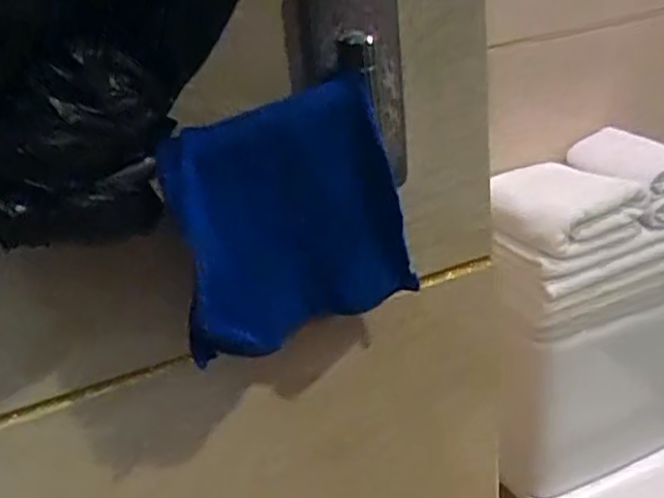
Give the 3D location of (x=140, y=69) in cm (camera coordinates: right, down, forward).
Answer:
(-7.9, -7.4, 28.5)

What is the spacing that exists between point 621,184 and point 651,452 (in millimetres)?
579

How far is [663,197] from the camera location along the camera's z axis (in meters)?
1.061

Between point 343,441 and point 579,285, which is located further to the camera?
point 579,285

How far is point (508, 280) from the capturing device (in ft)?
3.245

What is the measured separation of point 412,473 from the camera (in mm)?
526

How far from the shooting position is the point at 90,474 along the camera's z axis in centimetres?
39.7

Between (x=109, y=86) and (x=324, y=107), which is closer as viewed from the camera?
(x=109, y=86)

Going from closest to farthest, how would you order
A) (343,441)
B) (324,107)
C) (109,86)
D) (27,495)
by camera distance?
(109,86)
(324,107)
(27,495)
(343,441)

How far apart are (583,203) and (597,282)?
134 mm

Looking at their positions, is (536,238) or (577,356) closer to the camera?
(536,238)

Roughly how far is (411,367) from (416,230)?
102 mm

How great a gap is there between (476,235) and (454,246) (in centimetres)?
1.6

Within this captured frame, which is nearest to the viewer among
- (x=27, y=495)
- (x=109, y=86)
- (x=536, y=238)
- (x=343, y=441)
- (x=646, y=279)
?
(x=109, y=86)

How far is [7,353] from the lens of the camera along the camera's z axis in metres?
0.346

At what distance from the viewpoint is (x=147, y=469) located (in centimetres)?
41.0

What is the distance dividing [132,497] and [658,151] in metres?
1.062

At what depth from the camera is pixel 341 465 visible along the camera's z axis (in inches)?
18.94

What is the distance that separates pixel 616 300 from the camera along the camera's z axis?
1.095 m

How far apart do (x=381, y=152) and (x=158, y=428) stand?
0.666 feet

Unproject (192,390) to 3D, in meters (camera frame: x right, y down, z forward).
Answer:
(-0.079, 0.080, 0.390)

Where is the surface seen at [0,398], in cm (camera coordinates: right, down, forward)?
(-17.0, 7.7, 35.4)

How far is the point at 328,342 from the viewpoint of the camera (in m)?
0.410
